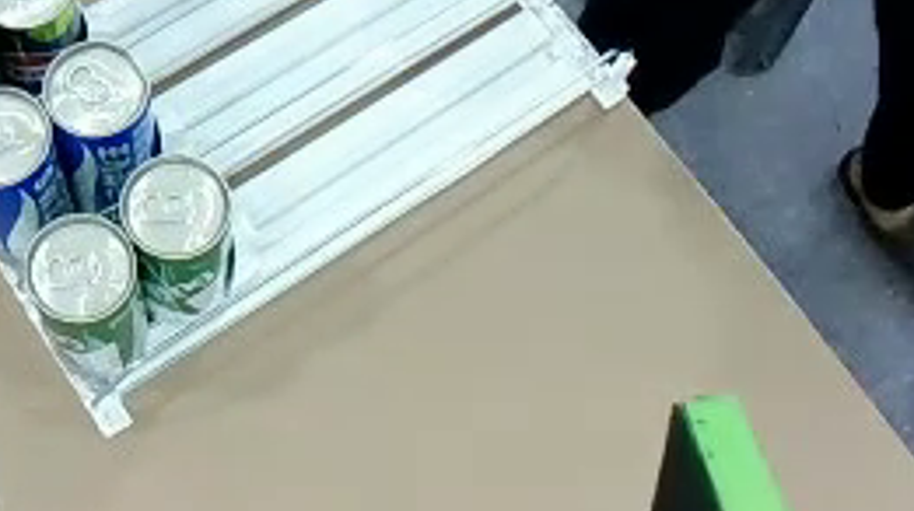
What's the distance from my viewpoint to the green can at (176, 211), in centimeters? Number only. 58.0
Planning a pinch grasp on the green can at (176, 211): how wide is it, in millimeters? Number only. 45
